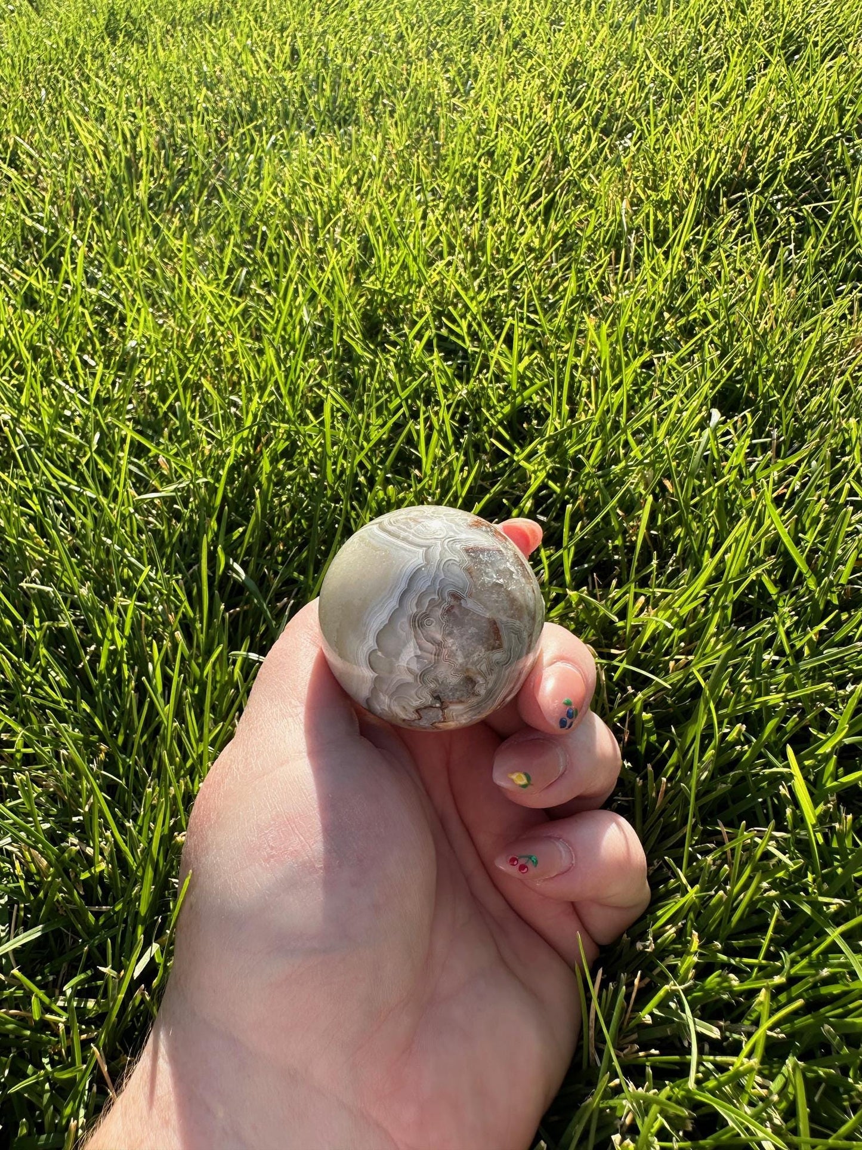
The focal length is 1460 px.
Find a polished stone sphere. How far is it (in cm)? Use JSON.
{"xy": [430, 617], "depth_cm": 31.9}
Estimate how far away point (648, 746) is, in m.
0.371
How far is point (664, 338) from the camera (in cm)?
45.5
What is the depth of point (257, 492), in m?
0.413
